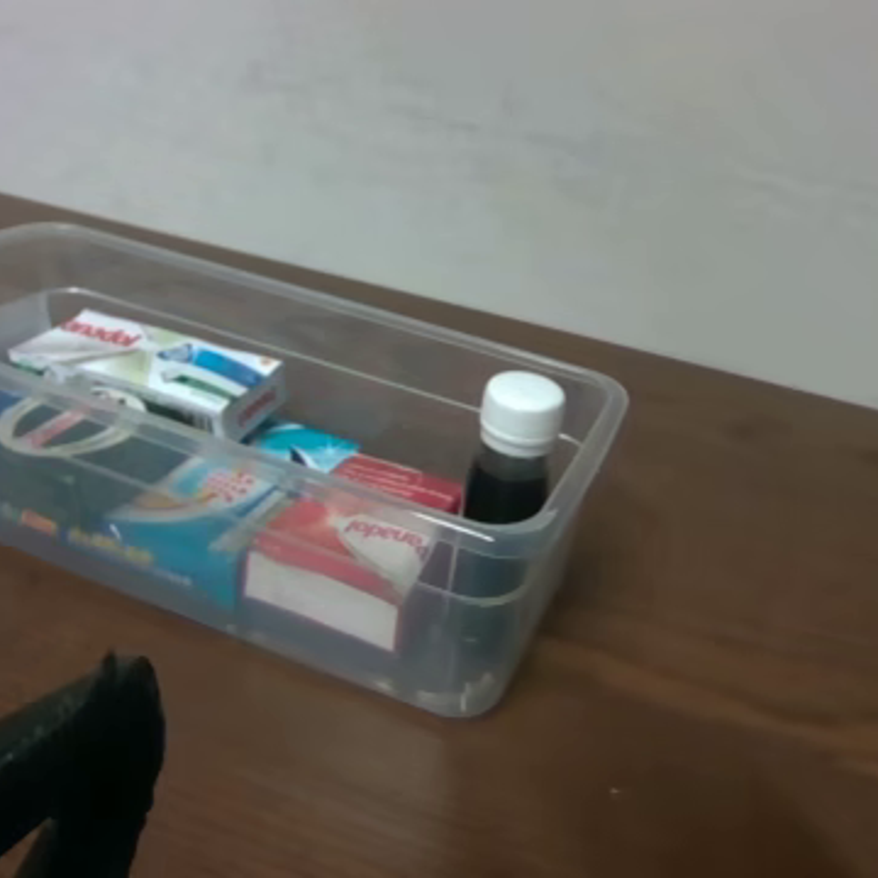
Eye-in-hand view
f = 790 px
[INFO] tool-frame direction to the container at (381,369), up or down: down
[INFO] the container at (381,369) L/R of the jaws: left
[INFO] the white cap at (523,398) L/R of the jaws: left
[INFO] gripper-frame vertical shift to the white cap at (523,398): 0.034 metres down
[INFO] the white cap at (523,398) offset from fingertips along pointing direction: 0.190 metres
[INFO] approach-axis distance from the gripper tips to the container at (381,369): 0.284 metres
